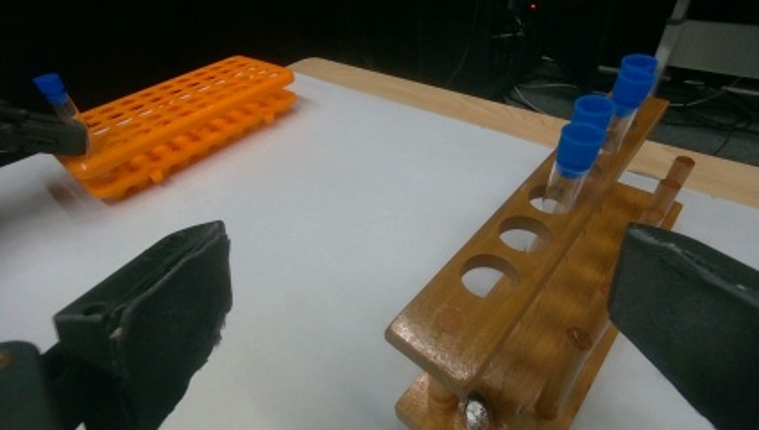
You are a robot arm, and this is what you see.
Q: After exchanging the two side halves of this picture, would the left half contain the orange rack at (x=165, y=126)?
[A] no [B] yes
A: A
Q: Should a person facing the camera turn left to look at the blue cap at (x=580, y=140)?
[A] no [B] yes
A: B
